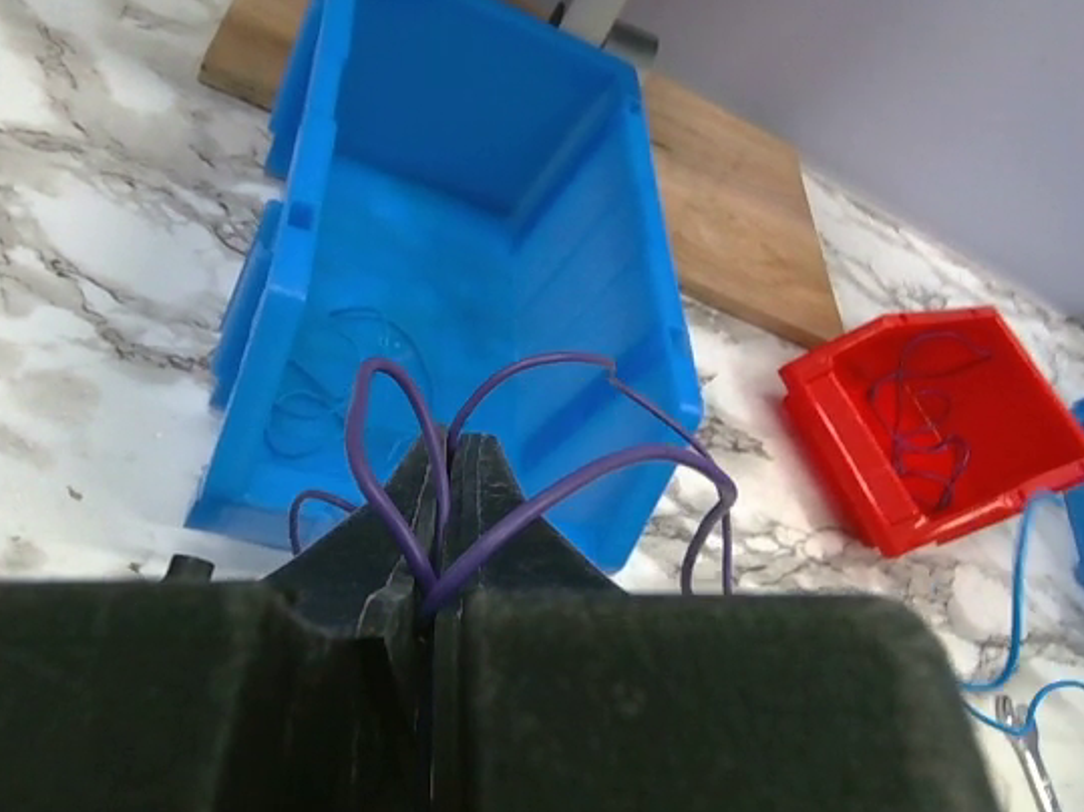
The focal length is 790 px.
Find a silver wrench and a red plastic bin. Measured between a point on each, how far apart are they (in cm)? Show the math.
Silver wrench: at (1008, 716), depth ≈ 42.8 cm
Red plastic bin: at (928, 421), depth ≈ 54.7 cm
Gap in the image plane ≈ 15.4 cm
Depth gap = 54.7 − 42.8 = 11.9 cm
Distance = √(gap in the image plane² + depth gap²) = √(15.4² + 11.9²) = 19.5 cm
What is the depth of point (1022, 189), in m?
0.707
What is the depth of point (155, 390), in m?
0.300
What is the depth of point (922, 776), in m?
0.029
